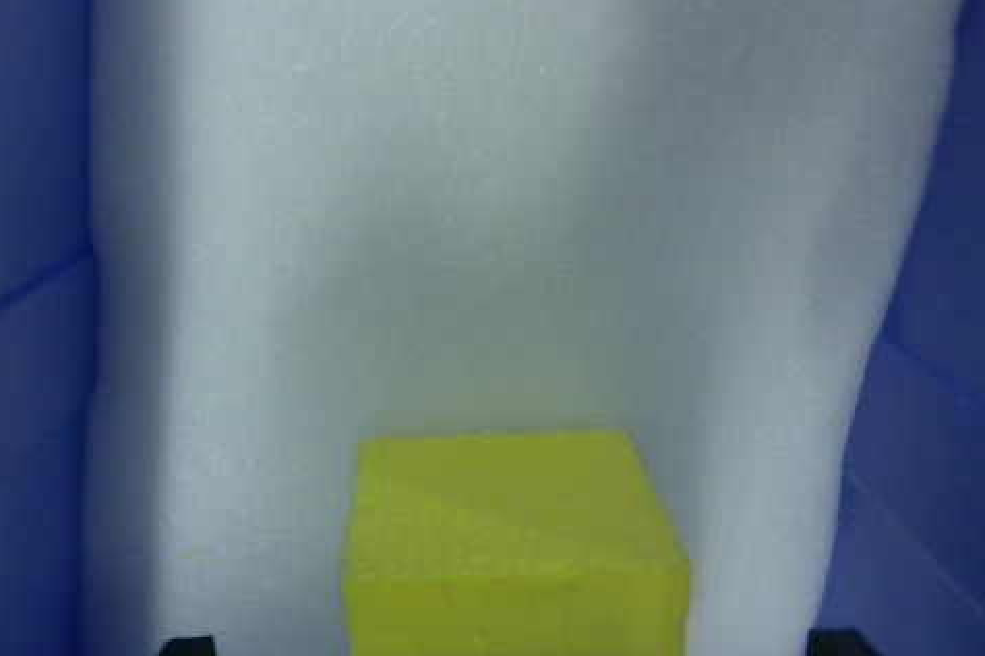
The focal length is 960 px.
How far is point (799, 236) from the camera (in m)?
0.20
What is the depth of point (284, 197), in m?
0.20
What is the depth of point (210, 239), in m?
0.20
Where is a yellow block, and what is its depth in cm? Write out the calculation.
Position in the image: (518, 574)
Edges: (346, 618), (683, 618)
Size in pixels = 683 - 346 = 337 px
Actual size ≈ 5.7 cm
Distance = focal length × actual size / size in pixels = 960 × 5.7 / 337 = 16.2 cm
